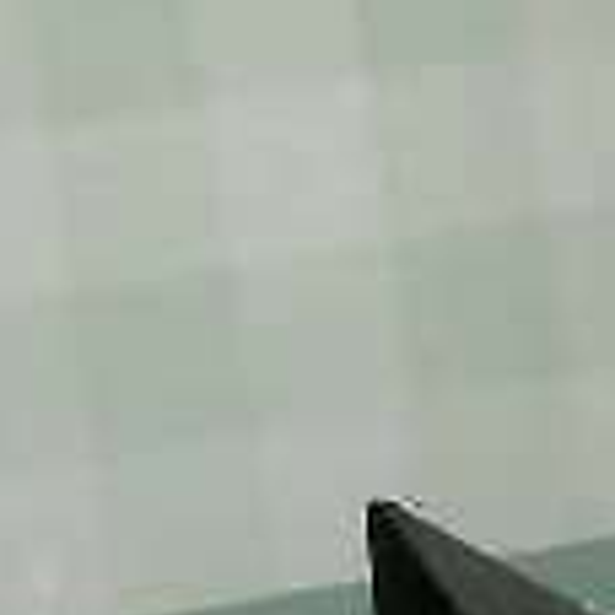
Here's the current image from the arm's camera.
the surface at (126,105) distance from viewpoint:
30cm
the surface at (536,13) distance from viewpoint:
31cm
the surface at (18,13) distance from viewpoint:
29cm
